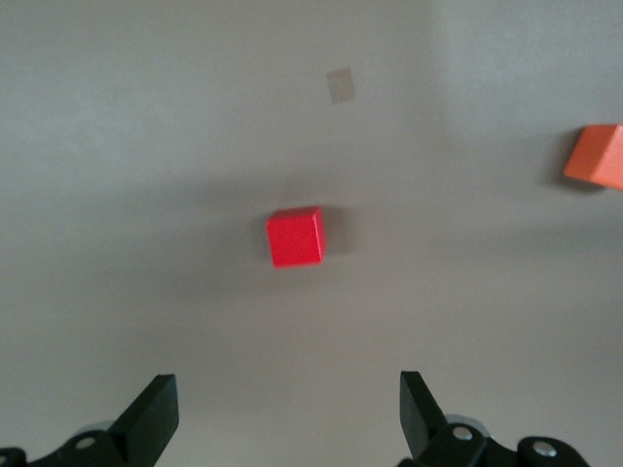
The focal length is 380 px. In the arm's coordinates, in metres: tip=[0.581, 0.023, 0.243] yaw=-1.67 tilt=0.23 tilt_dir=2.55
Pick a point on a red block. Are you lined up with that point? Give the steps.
Red block: pixel (295, 231)
Where the gripper would land: (330, 227)
Offset right in the image ≈ -0.031 m
Offset up in the image ≈ 0.008 m
Image right, in the arm's axes = (cos(yaw), sin(yaw)) = (cos(-1.67), sin(-1.67)) = (-0.099, -0.995)
Image up, in the arm's axes = (-sin(yaw), cos(yaw)) = (0.995, -0.099)
Move = offset right · image right + offset up · image up = -0.031 · (-0.099, -0.995) + 0.008 · (0.995, -0.099) = (0.011, 0.030) m
Target = tip + move = (0.581, 0.023) + (0.011, 0.030) = (0.592, 0.053) m
Length of the move = √(0.011² + 0.030²) = 0.032 m
Lined up (within 0.02 m)? 0.032 ≥ 0.02, so no
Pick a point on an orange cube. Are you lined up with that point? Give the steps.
Orange cube: pixel (596, 161)
Where the gripper would land: (330, 227)
Offset right in the image ≈ 0.235 m
Offset up in the image ≈ 0.073 m
Image right, in the arm's axes = (cos(yaw), sin(yaw)) = (cos(-1.67), sin(-1.67)) = (-0.099, -0.995)
Image up, in the arm's axes = (-sin(yaw), cos(yaw)) = (0.995, -0.099)
Move = offset right · image right + offset up · image up = 0.235 · (-0.099, -0.995) + 0.073 · (0.995, -0.099) = (0.049, -0.241) m
Target = tip + move = (0.581, 0.023) + (0.049, -0.241) = (0.630, -0.218) m
Length of the move = √(0.049² + (-0.241)²) = 0.246 m
Lined up (within 0.02 m)? 0.246 ≥ 0.02, so no
